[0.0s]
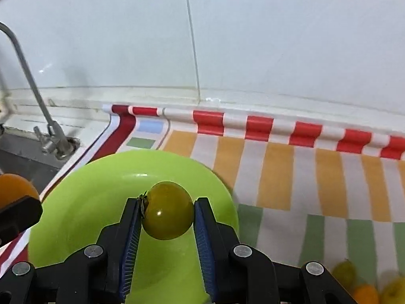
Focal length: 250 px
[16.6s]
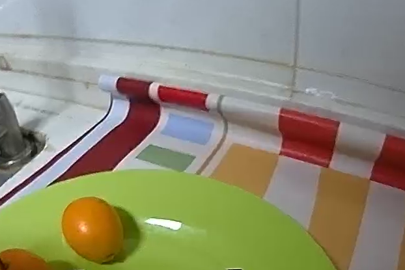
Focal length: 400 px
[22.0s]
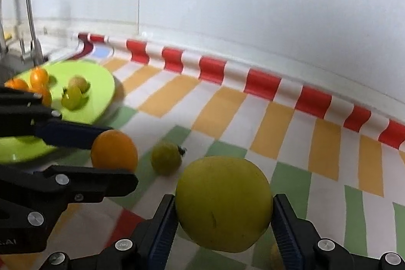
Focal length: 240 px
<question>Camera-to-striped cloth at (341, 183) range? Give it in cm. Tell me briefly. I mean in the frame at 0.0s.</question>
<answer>23.7 centimeters.</answer>
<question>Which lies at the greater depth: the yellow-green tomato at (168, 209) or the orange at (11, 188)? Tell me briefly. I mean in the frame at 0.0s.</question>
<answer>The orange, by depth.</answer>
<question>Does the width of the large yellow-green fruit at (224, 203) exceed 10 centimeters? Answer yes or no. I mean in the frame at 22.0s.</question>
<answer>no</answer>
